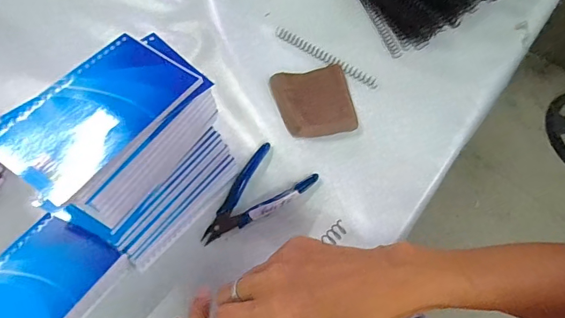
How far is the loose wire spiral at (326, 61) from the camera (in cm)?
52.1
